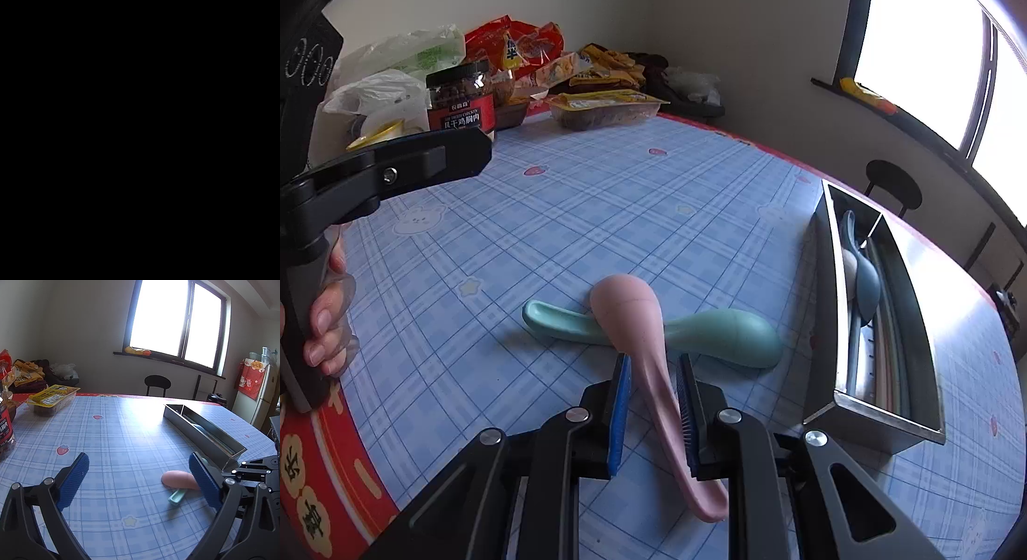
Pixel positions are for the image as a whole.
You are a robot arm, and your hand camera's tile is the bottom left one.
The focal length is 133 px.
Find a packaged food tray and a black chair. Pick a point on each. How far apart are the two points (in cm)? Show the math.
Packaged food tray: pixel (53, 400), depth: about 32.0 cm
Black chair: pixel (158, 384), depth: about 118.9 cm
Difference across the image: about 49.2 cm
Depth difference = 118.9 - 32.0 = 86.9 cm
Straight-line distance = sqrt(difference across the image^2 + depth difference^2) = sqrt(49.2^2 + 86.9^2) = 99.9 cm
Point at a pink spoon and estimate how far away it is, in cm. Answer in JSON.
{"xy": [177, 479], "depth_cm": 18.8}
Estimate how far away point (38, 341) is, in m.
0.812
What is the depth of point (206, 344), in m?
1.457
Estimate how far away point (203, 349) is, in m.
1.478
